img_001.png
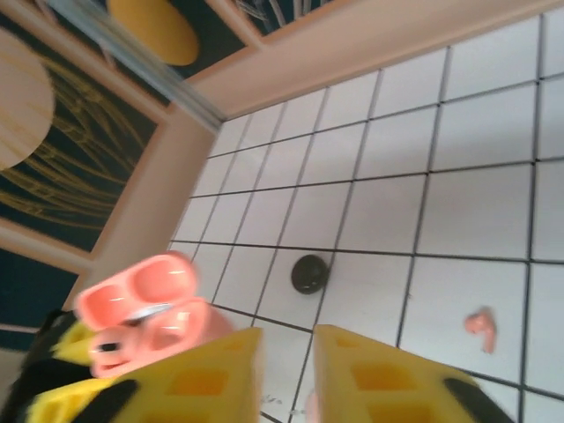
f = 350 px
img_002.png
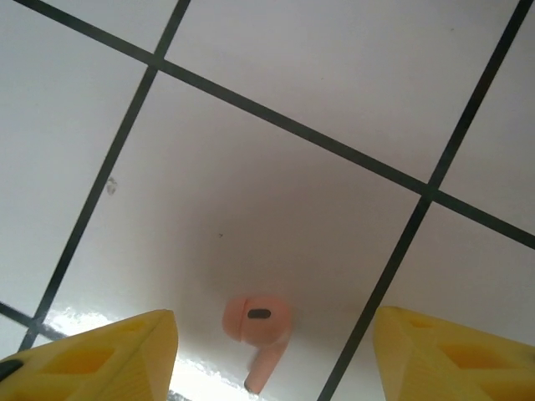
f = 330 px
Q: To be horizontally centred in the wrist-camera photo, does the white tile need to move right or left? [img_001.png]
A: left
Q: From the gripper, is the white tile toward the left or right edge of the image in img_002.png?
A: left
